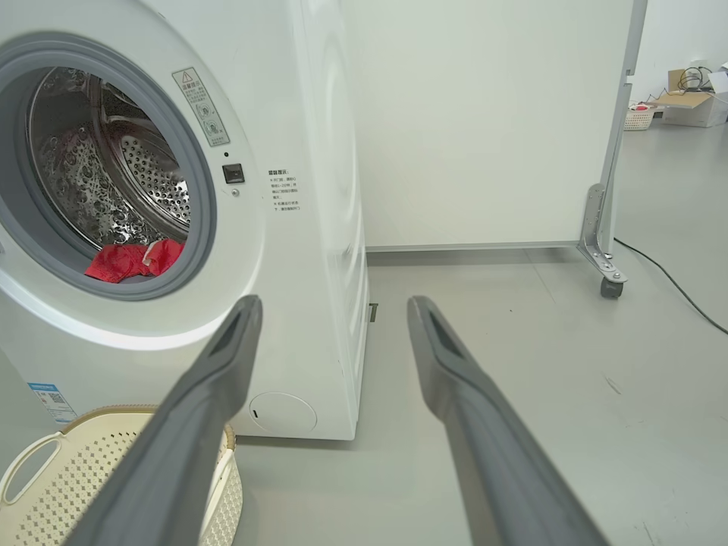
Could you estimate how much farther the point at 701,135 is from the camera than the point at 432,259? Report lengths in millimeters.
981 millimetres
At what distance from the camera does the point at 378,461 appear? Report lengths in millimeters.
587 millimetres
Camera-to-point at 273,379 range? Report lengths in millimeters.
522 millimetres
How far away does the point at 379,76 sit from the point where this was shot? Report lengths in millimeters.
839 millimetres
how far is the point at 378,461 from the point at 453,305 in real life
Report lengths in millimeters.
449 millimetres
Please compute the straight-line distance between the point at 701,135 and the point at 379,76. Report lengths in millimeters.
2188 millimetres
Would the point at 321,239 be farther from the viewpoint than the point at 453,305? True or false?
false
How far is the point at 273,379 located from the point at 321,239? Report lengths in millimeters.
235 millimetres
